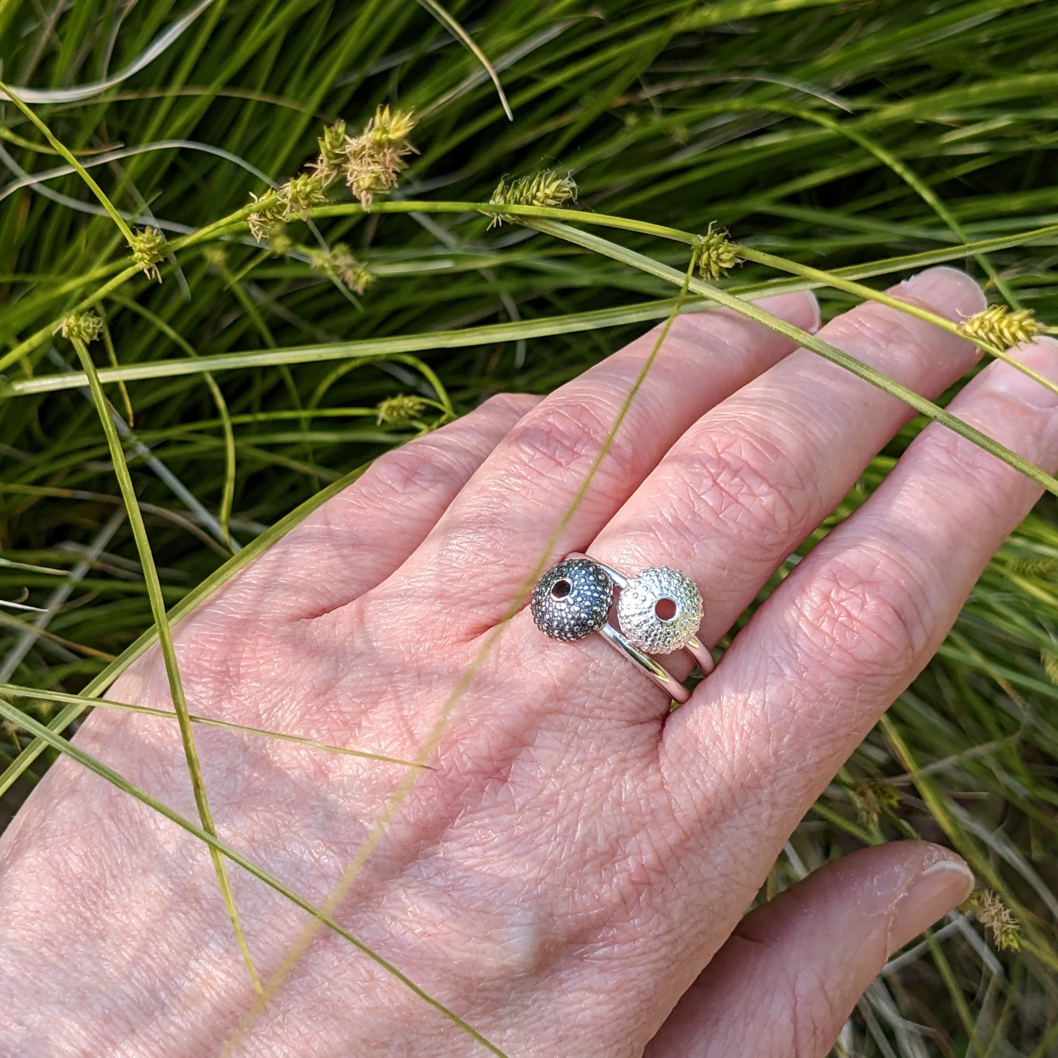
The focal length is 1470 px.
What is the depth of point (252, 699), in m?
0.18
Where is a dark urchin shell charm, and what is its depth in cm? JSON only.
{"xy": [572, 600], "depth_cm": 17.3}
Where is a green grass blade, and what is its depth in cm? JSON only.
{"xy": [163, 640], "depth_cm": 14.6}
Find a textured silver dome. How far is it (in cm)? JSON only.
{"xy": [648, 607], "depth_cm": 17.1}
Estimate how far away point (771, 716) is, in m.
0.18
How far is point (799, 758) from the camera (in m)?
0.18
